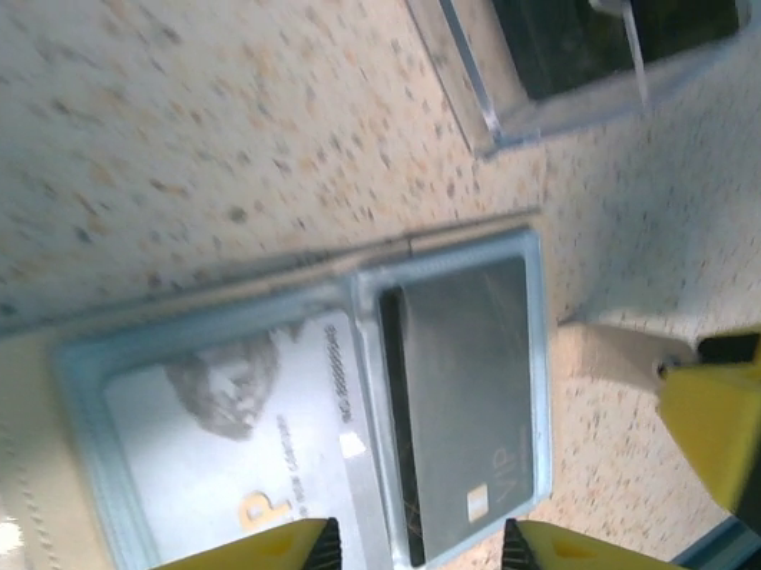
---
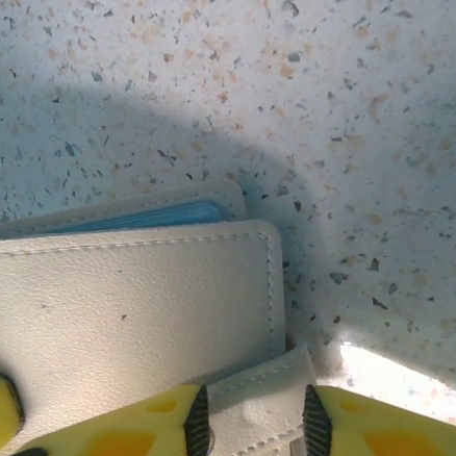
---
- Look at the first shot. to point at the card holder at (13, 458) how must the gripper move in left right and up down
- Left 7.9 cm, up 0.4 cm
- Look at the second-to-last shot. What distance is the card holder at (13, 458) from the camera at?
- 10.7 cm
